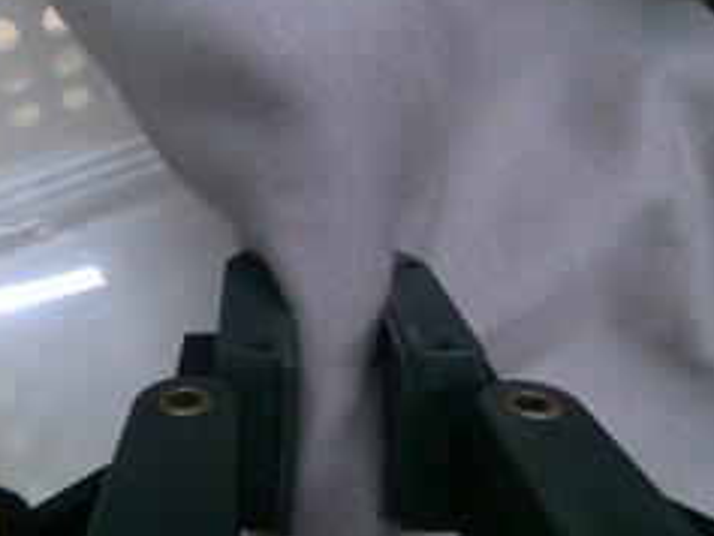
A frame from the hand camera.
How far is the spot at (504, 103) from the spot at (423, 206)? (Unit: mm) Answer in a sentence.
Measured point to point, the spot at (504, 103) and the spot at (423, 206) are 48 millimetres apart.
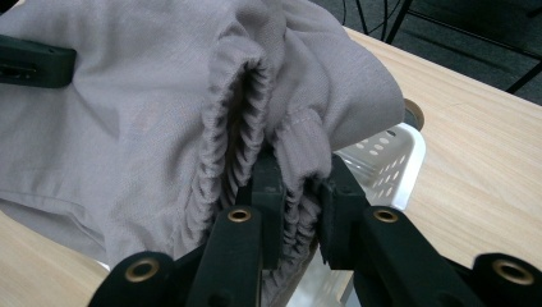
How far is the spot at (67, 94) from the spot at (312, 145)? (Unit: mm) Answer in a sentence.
Measured point to point, the spot at (67, 94) and the spot at (312, 145) are 167 millimetres apart.
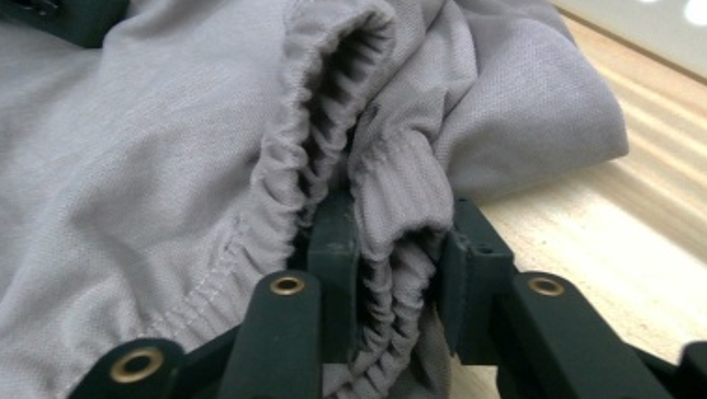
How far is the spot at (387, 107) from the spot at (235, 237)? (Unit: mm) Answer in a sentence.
Measured point to point, the spot at (387, 107) and the spot at (235, 237) are 46 millimetres apart.
